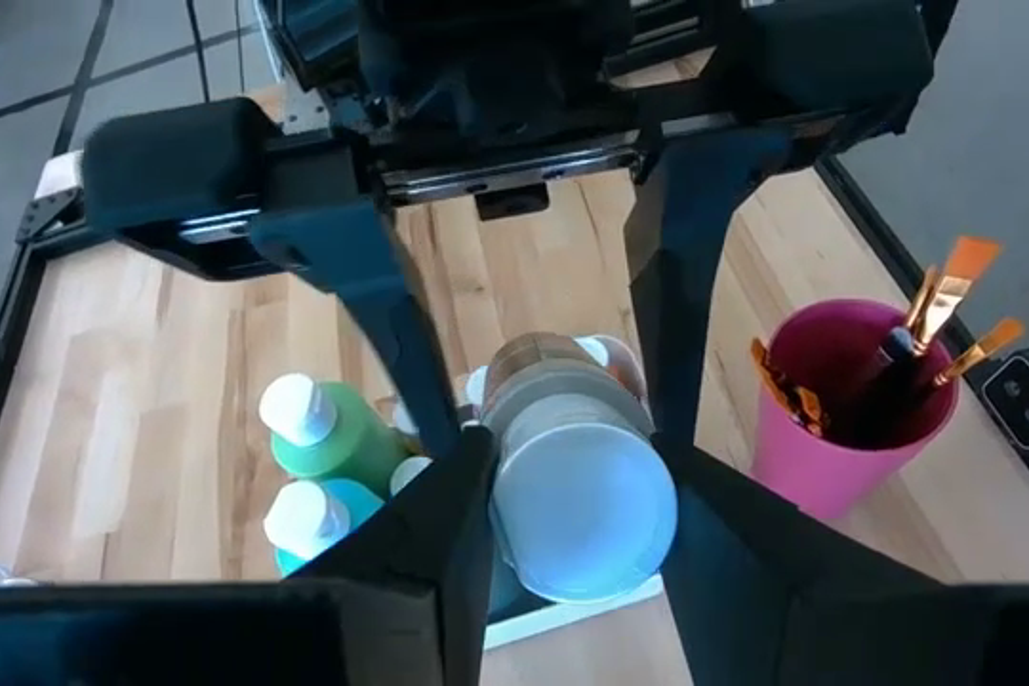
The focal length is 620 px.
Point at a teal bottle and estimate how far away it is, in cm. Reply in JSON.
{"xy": [311, 519], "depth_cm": 24.0}
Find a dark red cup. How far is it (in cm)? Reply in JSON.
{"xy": [843, 412], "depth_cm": 30.9}
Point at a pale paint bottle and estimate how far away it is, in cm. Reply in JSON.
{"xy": [584, 515], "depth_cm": 8.5}
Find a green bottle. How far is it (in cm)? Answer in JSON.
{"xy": [311, 429], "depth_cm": 27.3}
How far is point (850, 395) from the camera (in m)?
0.30
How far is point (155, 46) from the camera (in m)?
2.64
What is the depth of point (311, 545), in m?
0.24
